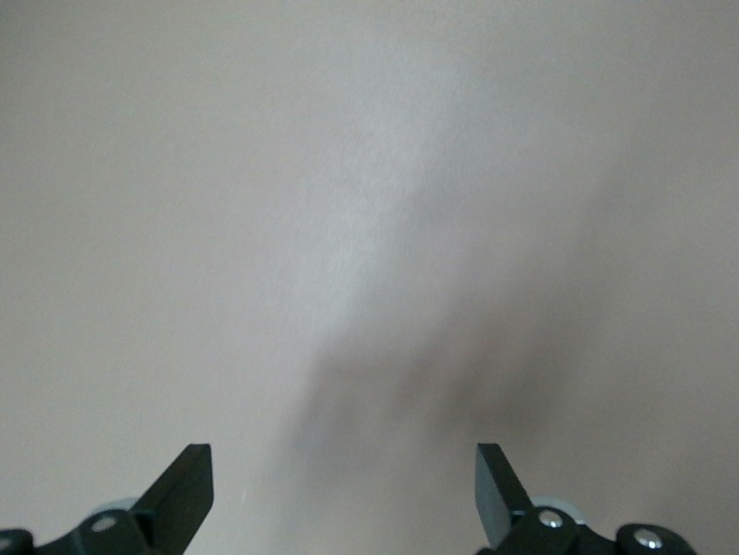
pixel (30, 234) depth from viewpoint (millimetres) ... 234
viewer distance to pixel (566, 160) (millimetres) ... 213
pixel (301, 245) depth value (millimetres) ... 224
dist pixel (301, 245) to pixel (676, 67) (millimetres) ... 197
